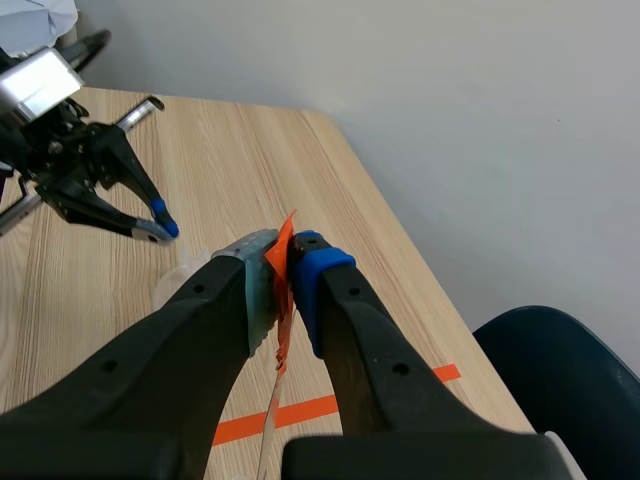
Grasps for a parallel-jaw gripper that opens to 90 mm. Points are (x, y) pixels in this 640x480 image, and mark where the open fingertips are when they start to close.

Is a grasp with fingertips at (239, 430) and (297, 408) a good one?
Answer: Yes

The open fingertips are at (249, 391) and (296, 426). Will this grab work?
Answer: Yes

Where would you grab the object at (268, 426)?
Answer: [[257, 408], [286, 415]]

